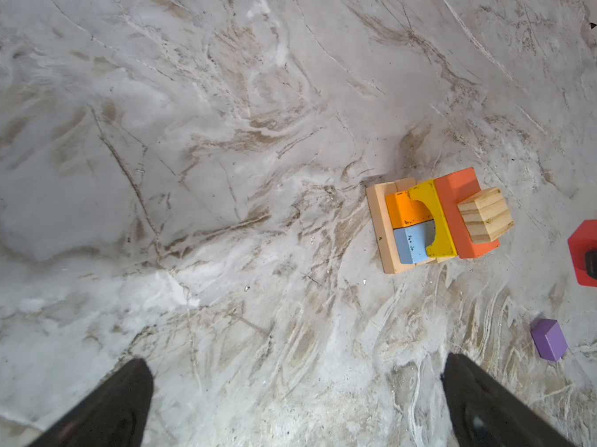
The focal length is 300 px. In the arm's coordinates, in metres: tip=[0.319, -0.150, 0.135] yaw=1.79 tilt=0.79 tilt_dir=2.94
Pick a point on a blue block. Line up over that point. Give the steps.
Blue block: pixel (414, 236)
Spot straight below the gripper: (226, 328)
Gap right in the picture ≈ 0.146 m
Gap up in the picture ≈ 0.064 m
Picture right, in the arm's axes = (cos(yaw), sin(yaw)) = (cos(1.79), sin(1.79)) = (-0.217, 0.976)
Picture up, in the arm's axes = (-sin(yaw), cos(yaw)) = (-0.976, -0.217)
Move = gap right × picture right + gap up × picture up = 0.146 × (-0.217, 0.976) + 0.064 × (-0.976, -0.217) = (-0.094, 0.129) m
Target = tip + move = (0.319, -0.150) + (-0.094, 0.129) = (0.225, -0.021) m
Length of the move = √((-0.094)² + 0.129²) = 0.160 m
Already lined up (within 0.02 m)? 0.160 ≥ 0.02, so no
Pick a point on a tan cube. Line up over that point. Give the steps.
Tan cube: pixel (485, 212)
Spot straight below the gripper: (226, 328)
Gap right in the picture ≈ 0.157 m
Gap up in the picture ≈ 0.072 m
Picture right, in the arm's axes = (cos(yaw), sin(yaw)) = (cos(1.79), sin(1.79)) = (-0.217, 0.976)
Picture up, in the arm's axes = (-sin(yaw), cos(yaw)) = (-0.976, -0.217)
Move = gap right × picture right + gap up × picture up = 0.157 × (-0.217, 0.976) + 0.072 × (-0.976, -0.217) = (-0.104, 0.138) m
Target = tip + move = (0.319, -0.150) + (-0.104, 0.138) = (0.215, -0.012) m
Length of the move = √((-0.104)² + 0.138²) = 0.173 m
Already lined up (within 0.02 m)? 0.173 ≥ 0.02, so no
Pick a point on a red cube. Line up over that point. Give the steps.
Red cube: pixel (596, 234)
Spot straight below the gripper: (226, 328)
Gap right in the picture ≈ 0.193 m
Gap up in the picture ≈ 0.054 m
Picture right, in the arm's axes = (cos(yaw), sin(yaw)) = (cos(1.79), sin(1.79)) = (-0.217, 0.976)
Picture up, in the arm's axes = (-sin(yaw), cos(yaw)) = (-0.976, -0.217)
Move = gap right × picture right + gap up × picture up = 0.193 × (-0.217, 0.976) + 0.054 × (-0.976, -0.217) = (-0.095, 0.177) m
Target = tip + move = (0.319, -0.150) + (-0.095, 0.177) = (0.224, 0.027) m
Length of the move = √((-0.095)² + 0.177²) = 0.201 m
Already lined up (within 0.02 m)? 0.201 ≥ 0.02, so no
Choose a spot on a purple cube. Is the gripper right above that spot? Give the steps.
Purple cube: pixel (546, 333)
Spot straight below the gripper: (226, 328)
Gap right in the picture ≈ 0.338 m
Gap up in the picture ≈ -0.021 m
Picture right, in the arm's axes = (cos(yaw), sin(yaw)) = (cos(1.79), sin(1.79)) = (-0.217, 0.976)
Picture up, in the arm's axes = (-sin(yaw), cos(yaw)) = (-0.976, -0.217)
Move = gap right × picture right + gap up × picture up = 0.338 × (-0.217, 0.976) + (-0.021) × (-0.976, -0.217) = (-0.053, 0.334) m
Target = tip + move = (0.319, -0.150) + (-0.053, 0.334) = (0.266, 0.184) m
Length of the move = √((-0.053)² + 0.334²) = 0.338 m
Lined up (within 0.02 m)? 0.338 ≥ 0.02, so no
